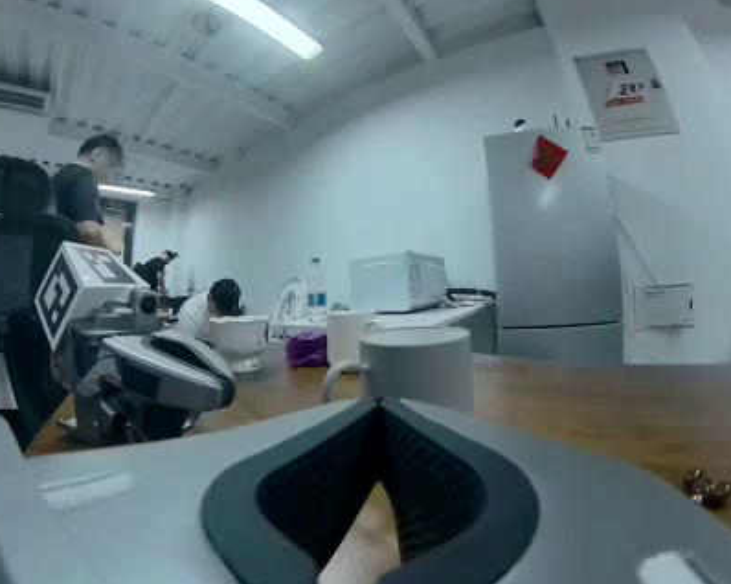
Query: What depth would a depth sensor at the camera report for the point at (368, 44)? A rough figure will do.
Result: 1.8 m.
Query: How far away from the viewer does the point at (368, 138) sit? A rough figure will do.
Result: 2.1 m.
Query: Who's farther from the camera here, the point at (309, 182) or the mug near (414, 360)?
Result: The point at (309, 182).
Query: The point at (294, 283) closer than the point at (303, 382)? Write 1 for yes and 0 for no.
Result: 0
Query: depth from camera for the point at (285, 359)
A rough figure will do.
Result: 0.5 m.
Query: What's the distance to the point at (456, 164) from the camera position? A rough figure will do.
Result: 1.7 m.
